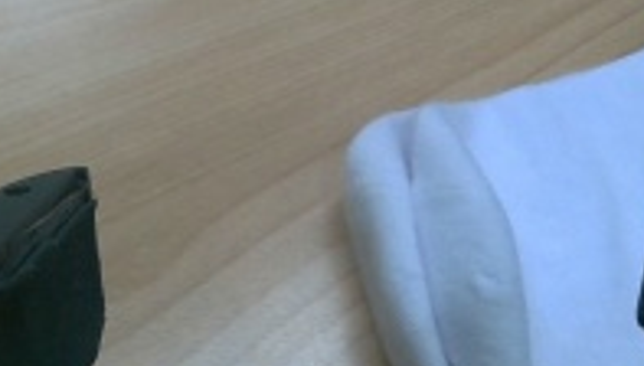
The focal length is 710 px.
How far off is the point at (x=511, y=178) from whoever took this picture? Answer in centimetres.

approx. 17.2 centimetres

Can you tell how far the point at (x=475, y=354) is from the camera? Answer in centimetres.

approx. 12.9 centimetres

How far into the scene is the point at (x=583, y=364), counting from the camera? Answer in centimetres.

approx. 14.5 centimetres

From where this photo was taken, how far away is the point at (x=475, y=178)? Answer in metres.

approx. 0.145 metres

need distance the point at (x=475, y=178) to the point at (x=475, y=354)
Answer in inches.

approx. 1.4 inches

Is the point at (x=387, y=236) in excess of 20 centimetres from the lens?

no

